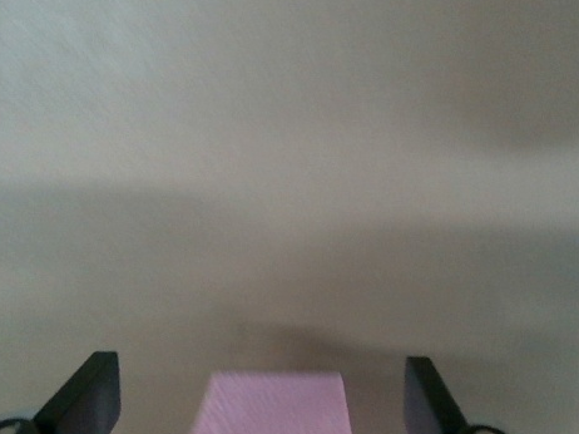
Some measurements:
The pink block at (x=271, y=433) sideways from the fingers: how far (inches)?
That's 0.1 inches right.

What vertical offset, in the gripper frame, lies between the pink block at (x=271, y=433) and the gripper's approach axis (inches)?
0.7 inches down in the wrist view.

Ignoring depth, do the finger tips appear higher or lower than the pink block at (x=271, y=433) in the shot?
In the shot, the finger tips appear higher than the pink block at (x=271, y=433).

